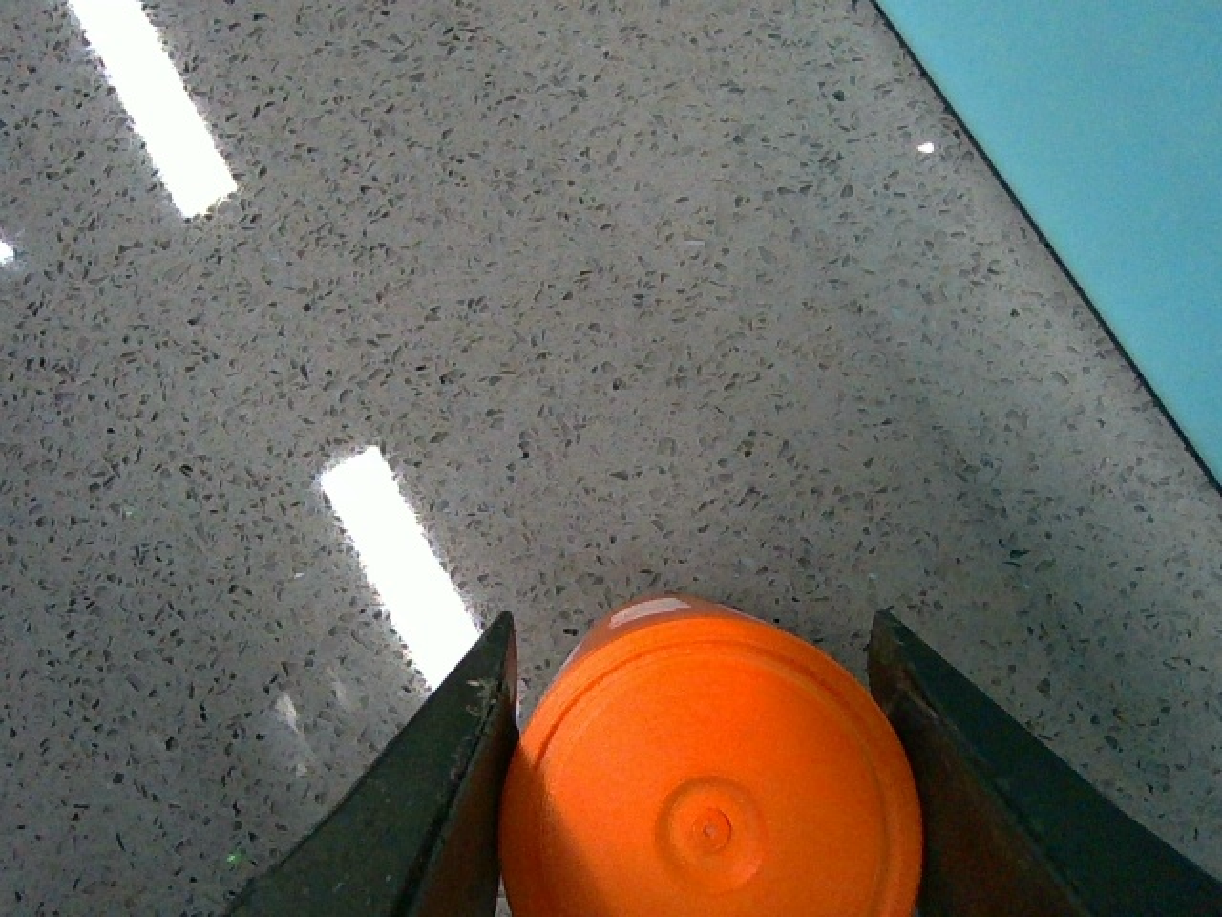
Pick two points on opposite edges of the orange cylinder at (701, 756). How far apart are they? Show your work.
Real size ≈ 4.2 cm
Edge pixels: (514, 756), (905, 756)
Size in pixels = 905 - 514 = 391 px
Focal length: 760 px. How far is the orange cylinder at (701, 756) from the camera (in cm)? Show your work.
Distance from the camera = focal length × real size / size in pixels = 760 × 4.2 / 391 = 8.2 cm
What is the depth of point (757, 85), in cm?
18.2
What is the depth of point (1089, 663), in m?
0.157
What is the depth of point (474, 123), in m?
0.184
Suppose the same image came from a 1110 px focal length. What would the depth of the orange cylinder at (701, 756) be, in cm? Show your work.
Distance from the camera = focal length × real size / size in pixels = 1110 × 4.2 / 391 = 11.9 cm
